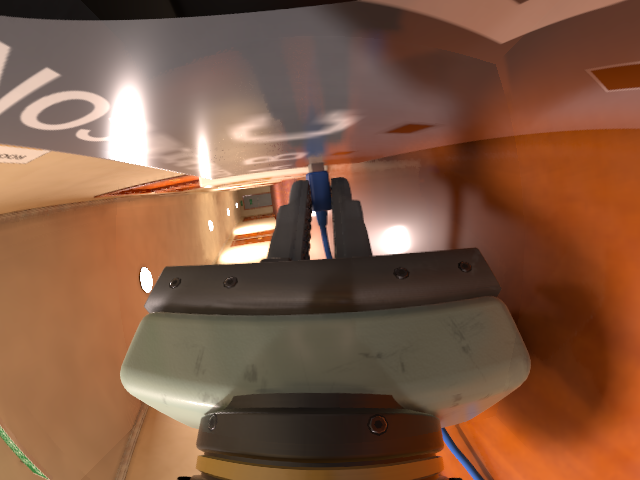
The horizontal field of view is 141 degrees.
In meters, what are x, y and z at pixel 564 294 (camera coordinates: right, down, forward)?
(0.077, 0.017, 0.055)

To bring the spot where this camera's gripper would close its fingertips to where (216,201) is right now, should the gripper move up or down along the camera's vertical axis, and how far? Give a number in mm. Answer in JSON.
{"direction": "up", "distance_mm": 1346}

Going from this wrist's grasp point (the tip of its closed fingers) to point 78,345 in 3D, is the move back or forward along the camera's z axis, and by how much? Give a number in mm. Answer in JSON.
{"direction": "forward", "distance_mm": 1030}

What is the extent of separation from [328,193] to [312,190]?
10 mm

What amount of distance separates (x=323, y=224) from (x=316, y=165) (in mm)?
39

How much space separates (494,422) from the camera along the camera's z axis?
3.21 inches

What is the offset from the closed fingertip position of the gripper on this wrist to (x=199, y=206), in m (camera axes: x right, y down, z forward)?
(-3.047, -0.817, 5.892)

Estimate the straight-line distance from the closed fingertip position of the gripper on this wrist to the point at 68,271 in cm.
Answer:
217.5

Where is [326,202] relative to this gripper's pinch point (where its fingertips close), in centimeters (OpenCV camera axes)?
(0.3, 0.6, 0.3)

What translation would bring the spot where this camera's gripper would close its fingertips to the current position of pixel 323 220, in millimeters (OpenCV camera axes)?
(2, 17, 9)

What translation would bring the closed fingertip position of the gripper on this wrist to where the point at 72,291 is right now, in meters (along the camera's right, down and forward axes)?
(-1.834, 0.411, 1.114)

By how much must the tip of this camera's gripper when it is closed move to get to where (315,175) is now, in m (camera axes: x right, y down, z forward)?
(-0.004, -0.011, -0.002)

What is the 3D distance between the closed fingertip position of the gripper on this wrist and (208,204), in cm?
788.4

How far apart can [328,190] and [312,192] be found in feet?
0.034

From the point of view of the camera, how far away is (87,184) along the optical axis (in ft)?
2.844

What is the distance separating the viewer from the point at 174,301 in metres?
0.069

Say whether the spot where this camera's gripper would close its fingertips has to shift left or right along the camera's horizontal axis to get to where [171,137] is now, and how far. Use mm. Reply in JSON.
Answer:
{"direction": "left", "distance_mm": 28}

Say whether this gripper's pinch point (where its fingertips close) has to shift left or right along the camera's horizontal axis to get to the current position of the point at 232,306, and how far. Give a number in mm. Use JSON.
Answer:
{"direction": "left", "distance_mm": 25}

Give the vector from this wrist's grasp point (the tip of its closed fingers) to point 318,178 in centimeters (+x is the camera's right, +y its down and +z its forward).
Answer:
(-0.2, -0.9, -0.2)

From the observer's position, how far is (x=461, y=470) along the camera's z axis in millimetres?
98
